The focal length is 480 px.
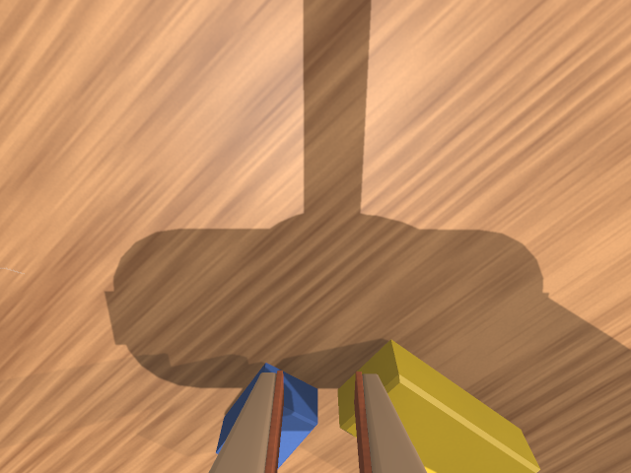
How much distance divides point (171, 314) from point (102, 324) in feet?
0.07

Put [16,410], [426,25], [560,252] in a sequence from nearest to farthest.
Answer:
[426,25]
[560,252]
[16,410]

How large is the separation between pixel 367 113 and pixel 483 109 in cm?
2.7

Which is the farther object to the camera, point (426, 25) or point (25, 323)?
point (25, 323)

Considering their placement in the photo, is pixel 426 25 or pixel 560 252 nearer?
pixel 426 25

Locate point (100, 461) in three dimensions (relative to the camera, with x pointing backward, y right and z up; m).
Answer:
(-0.161, -0.072, -0.075)

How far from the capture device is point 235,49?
10.8 cm

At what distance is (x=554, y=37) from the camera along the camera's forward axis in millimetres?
107

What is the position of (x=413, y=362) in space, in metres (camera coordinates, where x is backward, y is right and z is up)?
(-0.137, 0.028, -0.036)

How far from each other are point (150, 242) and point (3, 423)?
85mm

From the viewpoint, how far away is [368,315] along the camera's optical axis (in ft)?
0.45

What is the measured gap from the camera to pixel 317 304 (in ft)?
0.44

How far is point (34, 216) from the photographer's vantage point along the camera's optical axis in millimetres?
125

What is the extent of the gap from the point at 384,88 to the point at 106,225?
0.08 meters

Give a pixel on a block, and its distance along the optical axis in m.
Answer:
[441, 418], 0.130 m

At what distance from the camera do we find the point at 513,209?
0.405ft

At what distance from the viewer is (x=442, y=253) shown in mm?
129

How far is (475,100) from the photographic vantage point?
11.2 cm
